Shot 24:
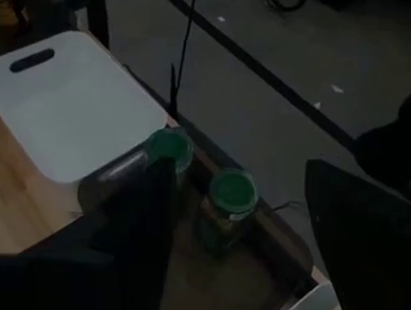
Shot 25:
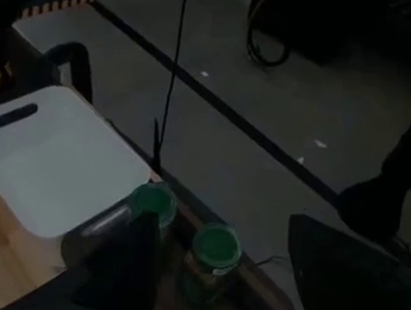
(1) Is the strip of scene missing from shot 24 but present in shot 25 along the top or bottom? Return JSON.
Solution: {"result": "top"}
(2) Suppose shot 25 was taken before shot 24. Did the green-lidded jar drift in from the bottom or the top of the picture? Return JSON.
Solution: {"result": "the bottom"}
